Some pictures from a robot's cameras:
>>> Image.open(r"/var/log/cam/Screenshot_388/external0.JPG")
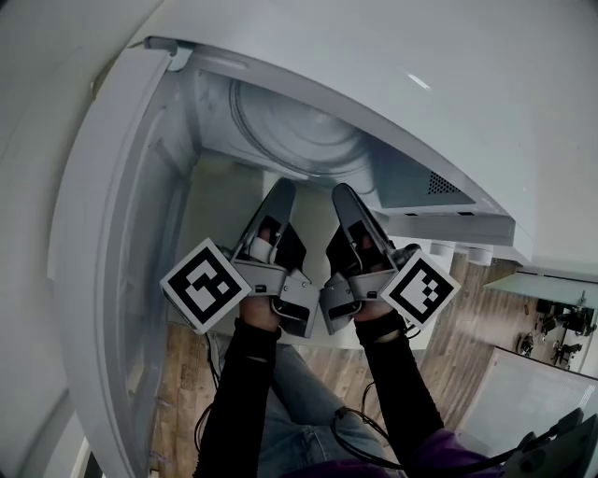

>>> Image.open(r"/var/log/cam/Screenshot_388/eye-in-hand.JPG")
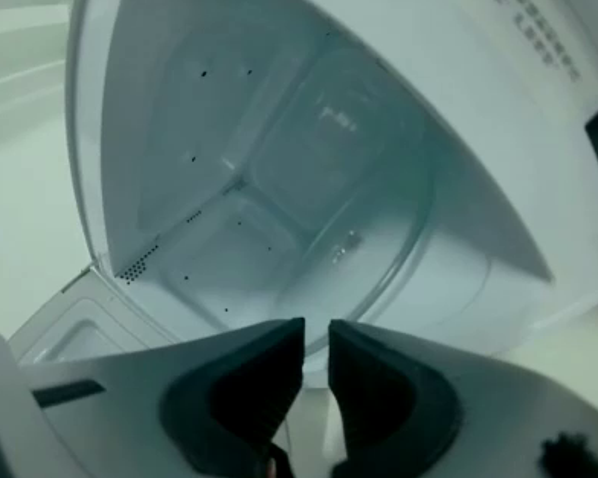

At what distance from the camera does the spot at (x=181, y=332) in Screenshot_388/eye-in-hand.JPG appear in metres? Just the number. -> 0.237
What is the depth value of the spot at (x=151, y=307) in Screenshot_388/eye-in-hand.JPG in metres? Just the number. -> 0.225
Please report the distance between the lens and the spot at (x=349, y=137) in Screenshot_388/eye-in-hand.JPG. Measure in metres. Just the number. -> 0.285
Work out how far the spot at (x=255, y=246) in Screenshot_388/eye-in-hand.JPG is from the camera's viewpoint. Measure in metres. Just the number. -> 0.361
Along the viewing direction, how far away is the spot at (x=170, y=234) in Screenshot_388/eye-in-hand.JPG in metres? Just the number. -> 0.268
